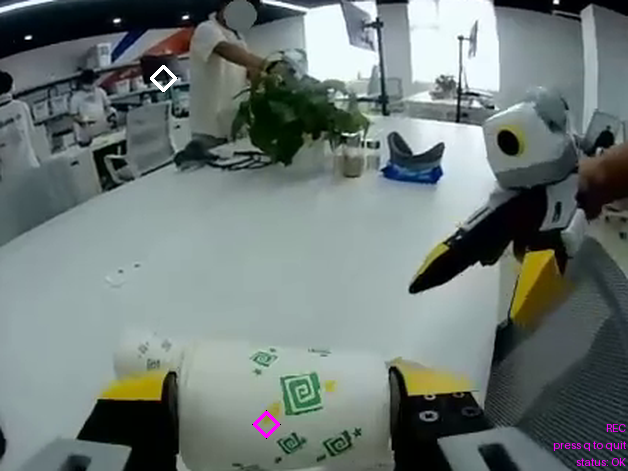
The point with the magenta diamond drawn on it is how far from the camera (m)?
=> 0.09
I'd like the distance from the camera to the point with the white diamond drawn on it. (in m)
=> 3.51
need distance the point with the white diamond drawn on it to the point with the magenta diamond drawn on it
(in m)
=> 4.55
